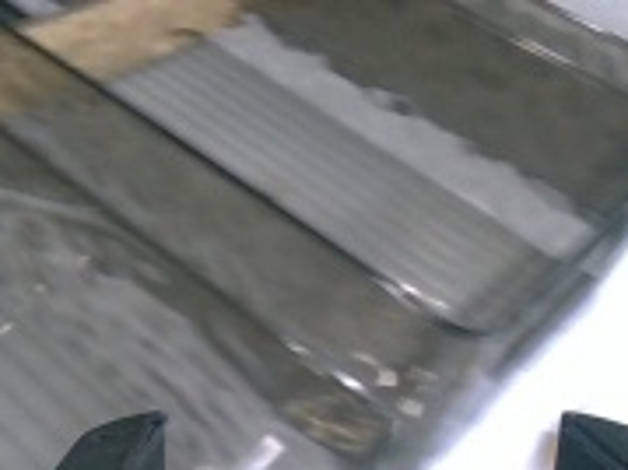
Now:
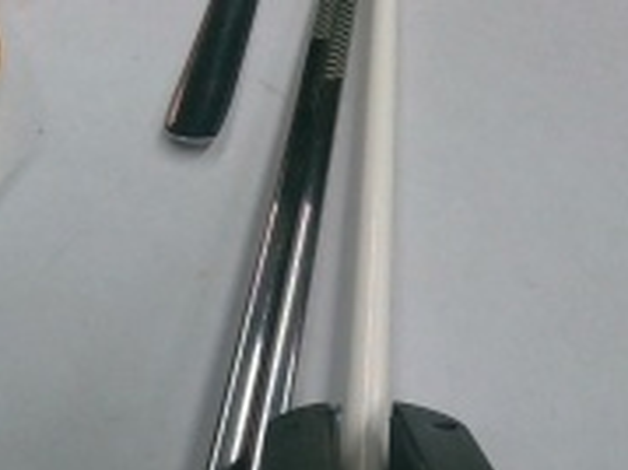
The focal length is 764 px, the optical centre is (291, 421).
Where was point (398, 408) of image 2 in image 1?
on the gripper
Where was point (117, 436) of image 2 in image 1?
out of view
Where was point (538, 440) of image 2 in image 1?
out of view
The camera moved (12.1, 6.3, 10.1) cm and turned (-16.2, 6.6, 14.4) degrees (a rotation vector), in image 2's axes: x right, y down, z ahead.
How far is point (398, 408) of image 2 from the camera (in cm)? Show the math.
Match in image 1: it moves with the camera, so can't triangulate
Depth by eye ≈ 9.6 cm
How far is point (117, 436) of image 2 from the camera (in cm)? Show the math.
Match in image 1: out of view, so can't triangulate
Depth by eye ≈ 11.2 cm
